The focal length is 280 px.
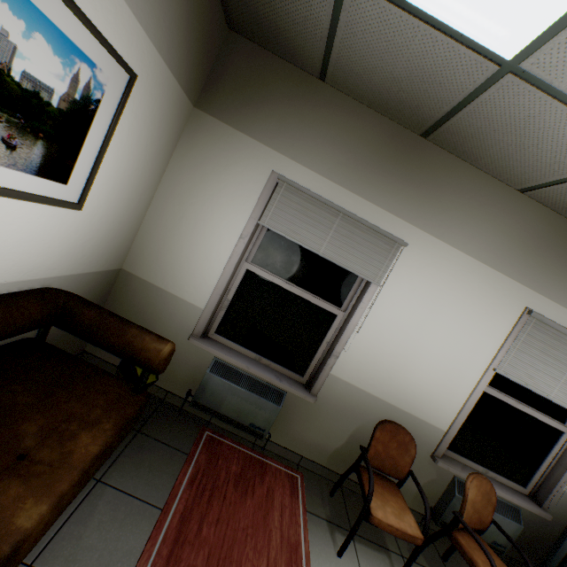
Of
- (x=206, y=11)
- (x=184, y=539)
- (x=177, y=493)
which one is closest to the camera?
(x=184, y=539)

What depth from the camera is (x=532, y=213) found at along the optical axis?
8.48 feet

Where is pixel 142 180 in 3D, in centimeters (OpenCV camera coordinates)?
(-115, -84, 230)

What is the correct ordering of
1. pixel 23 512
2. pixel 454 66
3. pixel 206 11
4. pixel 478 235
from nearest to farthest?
pixel 23 512
pixel 454 66
pixel 206 11
pixel 478 235

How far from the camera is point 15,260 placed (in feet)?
5.11

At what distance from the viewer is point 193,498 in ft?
4.80

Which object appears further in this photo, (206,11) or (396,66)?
(206,11)

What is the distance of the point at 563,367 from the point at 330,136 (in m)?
3.10

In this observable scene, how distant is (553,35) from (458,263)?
169cm

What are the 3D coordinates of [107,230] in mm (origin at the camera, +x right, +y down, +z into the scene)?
(-1362, -408, 2195)

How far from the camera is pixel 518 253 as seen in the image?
2.63 metres

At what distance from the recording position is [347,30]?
5.95 ft

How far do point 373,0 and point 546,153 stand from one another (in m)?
1.53

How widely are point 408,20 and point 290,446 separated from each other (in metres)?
3.42

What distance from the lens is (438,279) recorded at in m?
2.66

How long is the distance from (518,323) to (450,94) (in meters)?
2.14

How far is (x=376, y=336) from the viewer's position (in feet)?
8.98

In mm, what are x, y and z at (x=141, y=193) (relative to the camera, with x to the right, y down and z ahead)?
(-1193, -755, 2379)

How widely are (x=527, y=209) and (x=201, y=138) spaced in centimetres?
302

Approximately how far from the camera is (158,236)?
2637 millimetres

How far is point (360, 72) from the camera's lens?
211cm

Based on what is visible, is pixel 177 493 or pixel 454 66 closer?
pixel 177 493

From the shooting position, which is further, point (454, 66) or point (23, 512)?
point (454, 66)
